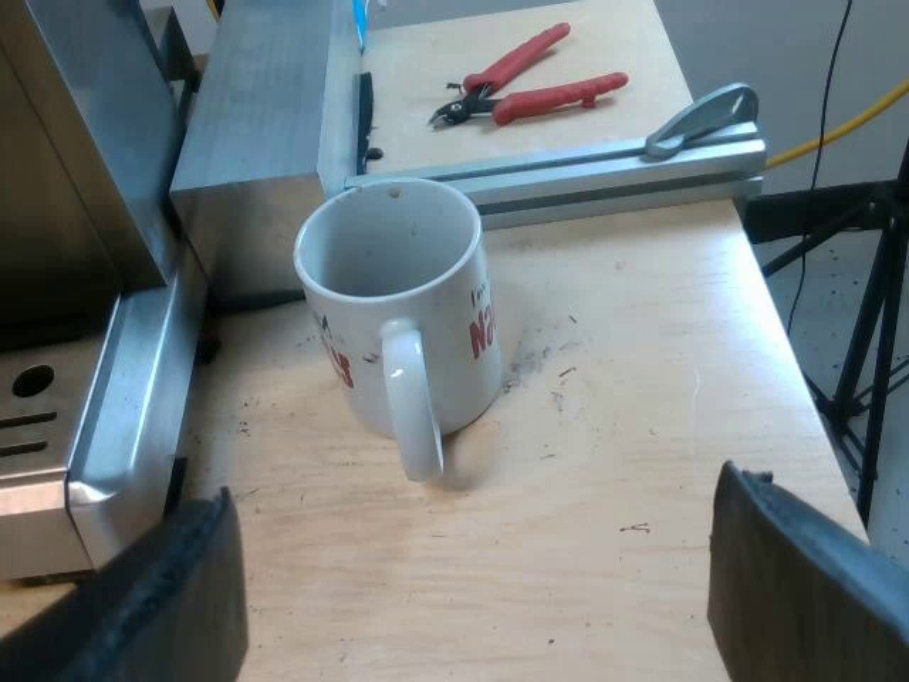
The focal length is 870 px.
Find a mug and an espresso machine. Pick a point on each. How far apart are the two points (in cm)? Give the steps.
Mug: at (426, 355), depth ≈ 37.3 cm
Espresso machine: at (121, 412), depth ≈ 38.3 cm
Difference in the image plane ≈ 13.7 cm
Depth difference = 38.3 - 37.3 = 1.0 cm
Distance = √(difference in the image plane² + depth difference²) = √(13.7² + 1.0²) = 13.7 cm
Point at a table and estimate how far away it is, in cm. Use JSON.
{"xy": [639, 412], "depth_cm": 41.0}
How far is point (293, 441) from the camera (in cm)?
42.9
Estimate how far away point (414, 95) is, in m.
0.638
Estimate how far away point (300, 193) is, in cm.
45.0
